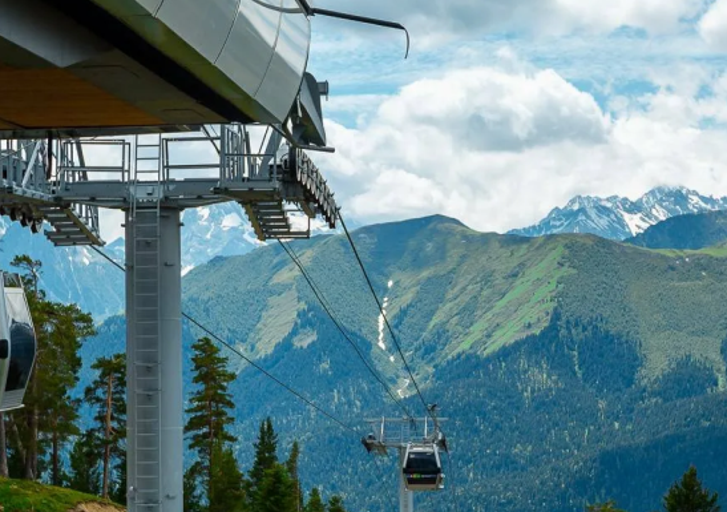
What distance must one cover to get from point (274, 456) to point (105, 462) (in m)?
15.9

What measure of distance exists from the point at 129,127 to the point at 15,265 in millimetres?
36972

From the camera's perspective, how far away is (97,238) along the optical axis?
2053 centimetres

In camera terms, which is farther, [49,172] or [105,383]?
[105,383]

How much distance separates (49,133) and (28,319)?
2.76 m

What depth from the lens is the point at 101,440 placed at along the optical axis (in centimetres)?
6977

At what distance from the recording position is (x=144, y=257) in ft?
64.0

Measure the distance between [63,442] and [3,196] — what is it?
43696 mm

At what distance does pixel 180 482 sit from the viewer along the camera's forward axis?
2021 cm

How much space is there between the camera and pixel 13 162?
58.2ft

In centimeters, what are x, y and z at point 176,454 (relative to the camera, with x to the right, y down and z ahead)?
(-331, 350, 1990)

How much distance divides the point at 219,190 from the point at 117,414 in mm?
50667

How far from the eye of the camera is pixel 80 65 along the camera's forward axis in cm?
943

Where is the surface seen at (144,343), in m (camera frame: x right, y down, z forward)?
(-3.76, 1.51, 19.38)

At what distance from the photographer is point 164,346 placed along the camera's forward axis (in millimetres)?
19458

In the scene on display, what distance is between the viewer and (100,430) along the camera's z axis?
229ft

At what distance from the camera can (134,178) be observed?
19.7 metres

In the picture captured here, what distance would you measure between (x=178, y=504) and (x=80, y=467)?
2069 inches

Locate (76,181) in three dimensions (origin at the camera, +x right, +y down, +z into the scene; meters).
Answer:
(-4.98, -1.28, 19.78)

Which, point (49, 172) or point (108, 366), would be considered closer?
point (49, 172)
